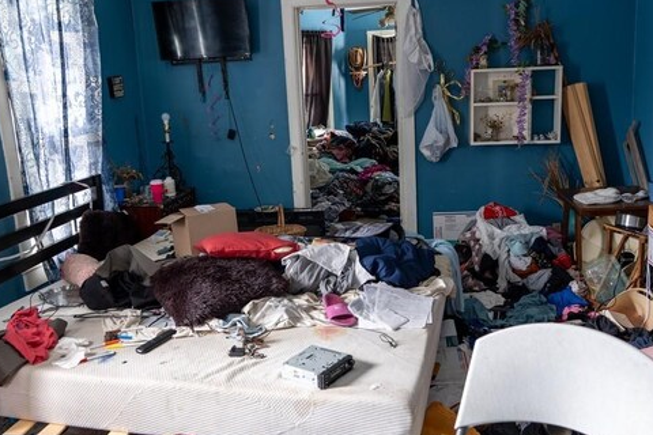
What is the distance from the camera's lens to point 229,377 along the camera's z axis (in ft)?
6.49

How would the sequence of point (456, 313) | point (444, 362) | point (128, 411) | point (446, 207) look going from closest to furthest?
1. point (128, 411)
2. point (444, 362)
3. point (456, 313)
4. point (446, 207)

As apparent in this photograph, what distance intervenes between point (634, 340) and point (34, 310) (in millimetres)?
2691

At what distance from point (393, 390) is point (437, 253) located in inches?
55.2

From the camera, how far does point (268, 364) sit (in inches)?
80.8

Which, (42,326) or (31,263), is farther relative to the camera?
(31,263)

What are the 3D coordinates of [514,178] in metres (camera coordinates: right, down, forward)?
(1.44, -0.30, 4.31)

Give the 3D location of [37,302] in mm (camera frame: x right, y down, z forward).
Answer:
(-1402, 410, 2882)

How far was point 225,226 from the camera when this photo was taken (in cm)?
351

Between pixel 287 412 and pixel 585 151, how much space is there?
3114 millimetres

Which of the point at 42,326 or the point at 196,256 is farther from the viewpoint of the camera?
the point at 196,256

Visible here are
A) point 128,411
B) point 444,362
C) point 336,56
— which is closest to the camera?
point 128,411

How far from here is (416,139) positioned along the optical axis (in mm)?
4356

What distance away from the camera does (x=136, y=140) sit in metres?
4.59

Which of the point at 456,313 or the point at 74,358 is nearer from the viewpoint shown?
the point at 74,358

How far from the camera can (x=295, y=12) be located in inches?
170

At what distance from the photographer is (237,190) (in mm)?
4736

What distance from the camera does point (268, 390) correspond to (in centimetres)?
189

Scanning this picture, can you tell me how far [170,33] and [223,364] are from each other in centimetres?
313

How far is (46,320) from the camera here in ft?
8.03

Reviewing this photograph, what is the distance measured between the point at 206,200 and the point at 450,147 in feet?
6.70

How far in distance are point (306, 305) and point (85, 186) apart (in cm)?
191

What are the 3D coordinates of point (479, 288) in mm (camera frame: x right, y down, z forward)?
(990, 460, 3695)
